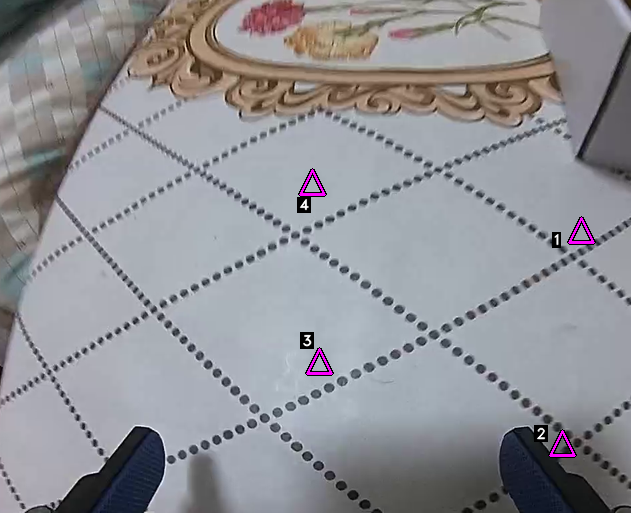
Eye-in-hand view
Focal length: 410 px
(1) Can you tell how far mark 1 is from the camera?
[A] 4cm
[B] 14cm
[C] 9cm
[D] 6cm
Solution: B
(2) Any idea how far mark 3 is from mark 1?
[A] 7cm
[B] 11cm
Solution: B
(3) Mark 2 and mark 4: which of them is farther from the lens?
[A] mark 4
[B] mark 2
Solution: A
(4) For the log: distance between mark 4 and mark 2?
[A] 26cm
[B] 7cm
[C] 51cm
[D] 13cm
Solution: D
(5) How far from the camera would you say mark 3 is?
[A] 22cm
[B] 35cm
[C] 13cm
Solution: C
